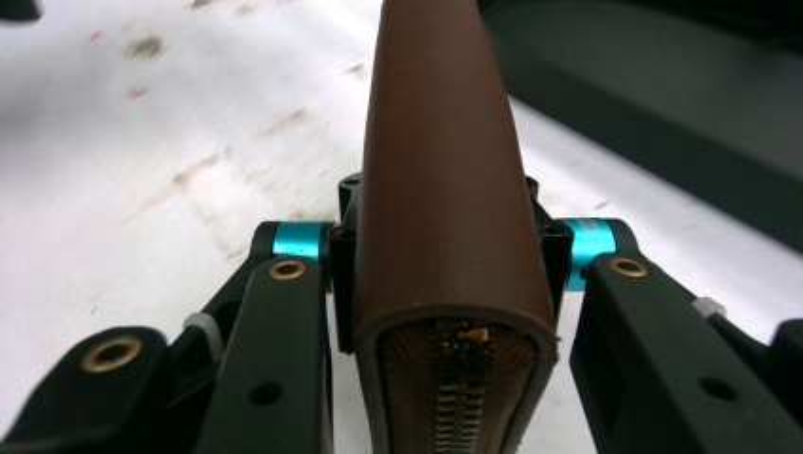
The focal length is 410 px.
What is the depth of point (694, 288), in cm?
14.9
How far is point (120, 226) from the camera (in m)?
0.189
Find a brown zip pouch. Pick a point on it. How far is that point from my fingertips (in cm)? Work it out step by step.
Where the fingertips would meet: pixel (433, 250), depth ≈ 11.2 cm
Brown zip pouch: pixel (455, 320), depth ≈ 6.0 cm
Forward = object depth - fingertip depth = 6.0 - 11.2 = -5.2 cm
Right of the fingertips ≈ -0.1 cm
Down from the fingertips ≈ 0.7 cm
Straight-line distance = sqrt(forward^2 + right^2 + down^2) = sqrt((-5.2)^2 + (-0.1)^2 + 0.7^2) = 5.2 cm
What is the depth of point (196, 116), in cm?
23.4
